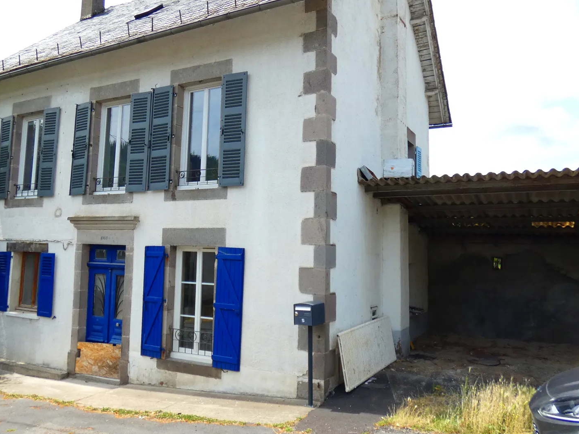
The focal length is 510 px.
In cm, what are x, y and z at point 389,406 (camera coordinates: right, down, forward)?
(121, 230, 640)

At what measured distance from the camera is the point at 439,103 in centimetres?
1362

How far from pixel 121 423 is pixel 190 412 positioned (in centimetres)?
83

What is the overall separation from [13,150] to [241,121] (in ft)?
17.7

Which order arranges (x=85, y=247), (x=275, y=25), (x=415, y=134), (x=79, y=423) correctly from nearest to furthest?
1. (x=79, y=423)
2. (x=275, y=25)
3. (x=85, y=247)
4. (x=415, y=134)

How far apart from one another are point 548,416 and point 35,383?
7.83 meters

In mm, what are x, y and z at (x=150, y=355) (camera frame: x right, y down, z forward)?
(-2113, 2103, 7770)

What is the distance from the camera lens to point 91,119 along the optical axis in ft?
28.7

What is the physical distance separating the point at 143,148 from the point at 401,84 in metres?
4.93

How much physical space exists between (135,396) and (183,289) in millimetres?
1636

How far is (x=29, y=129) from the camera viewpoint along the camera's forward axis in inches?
391

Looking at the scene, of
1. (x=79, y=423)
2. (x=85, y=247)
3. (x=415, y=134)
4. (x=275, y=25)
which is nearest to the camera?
(x=79, y=423)

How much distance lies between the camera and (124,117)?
28.7 feet

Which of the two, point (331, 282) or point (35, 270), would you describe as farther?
point (35, 270)

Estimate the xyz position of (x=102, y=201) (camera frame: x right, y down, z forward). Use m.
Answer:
(-3.15, -0.26, 8.51)

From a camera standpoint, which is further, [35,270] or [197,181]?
[35,270]

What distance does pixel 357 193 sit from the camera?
7914mm

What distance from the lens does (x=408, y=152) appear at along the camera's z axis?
1109 cm

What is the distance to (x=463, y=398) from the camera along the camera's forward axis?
6121 millimetres

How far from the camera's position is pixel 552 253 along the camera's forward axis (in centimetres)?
1299

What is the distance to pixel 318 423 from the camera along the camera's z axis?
19.2 ft

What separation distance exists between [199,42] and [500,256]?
376 inches

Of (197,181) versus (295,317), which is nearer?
(295,317)
